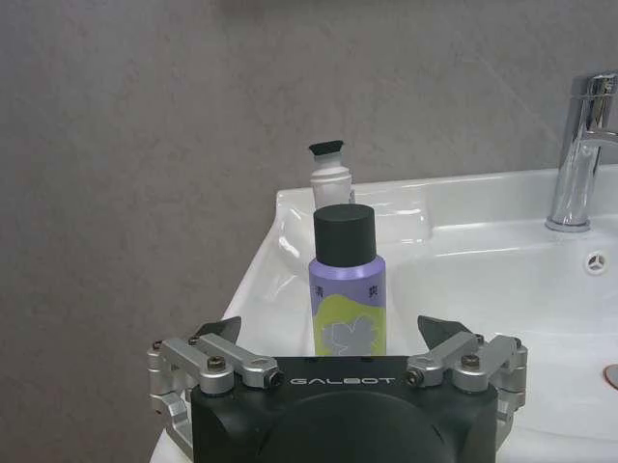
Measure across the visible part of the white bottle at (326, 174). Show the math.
Physical size ≈ 3.5 cm
Edge pixels: (311, 177), (348, 170)
Apparent size = √((348 − 311)² + (177 − 170)²) = 38 px
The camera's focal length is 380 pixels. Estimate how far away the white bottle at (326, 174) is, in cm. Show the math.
Depth = focal length × physical size / apparent size = 380 × 3.5 / 38 = 35.0 cm
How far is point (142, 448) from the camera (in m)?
0.74
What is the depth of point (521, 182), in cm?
52.5
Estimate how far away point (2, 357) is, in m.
0.68
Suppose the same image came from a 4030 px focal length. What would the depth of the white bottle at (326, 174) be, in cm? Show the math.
Depth = focal length × physical size / apparent size = 4030 × 3.5 / 38 = 371.2 cm
